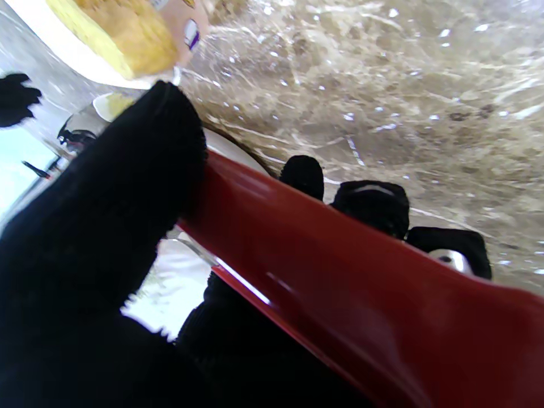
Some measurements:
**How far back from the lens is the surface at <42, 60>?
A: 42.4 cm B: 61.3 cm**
A: 42.4 cm

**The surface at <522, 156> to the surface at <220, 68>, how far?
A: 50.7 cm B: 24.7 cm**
B: 24.7 cm

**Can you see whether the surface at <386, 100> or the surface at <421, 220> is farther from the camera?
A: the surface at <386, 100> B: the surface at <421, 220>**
B: the surface at <421, 220>

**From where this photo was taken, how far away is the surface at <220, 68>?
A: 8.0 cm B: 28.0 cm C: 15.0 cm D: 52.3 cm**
B: 28.0 cm

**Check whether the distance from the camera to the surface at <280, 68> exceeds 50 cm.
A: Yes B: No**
B: No

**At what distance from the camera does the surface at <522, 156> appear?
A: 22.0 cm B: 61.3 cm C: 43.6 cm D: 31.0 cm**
A: 22.0 cm

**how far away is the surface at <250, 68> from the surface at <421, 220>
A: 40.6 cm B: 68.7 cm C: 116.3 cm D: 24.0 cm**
D: 24.0 cm

